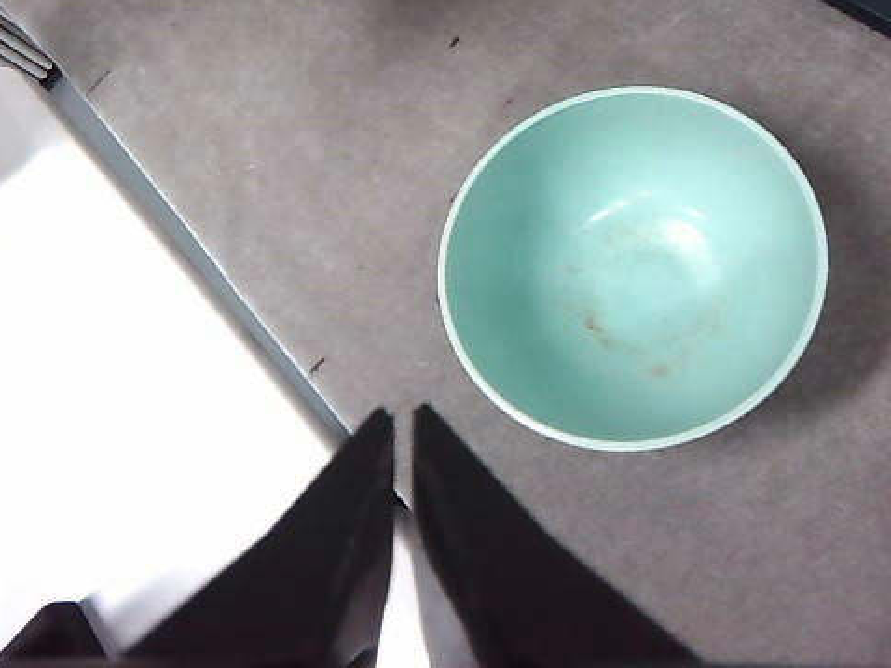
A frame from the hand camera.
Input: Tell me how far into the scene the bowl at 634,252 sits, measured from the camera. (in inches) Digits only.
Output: 12.6
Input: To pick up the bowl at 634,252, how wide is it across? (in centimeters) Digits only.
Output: 12.0
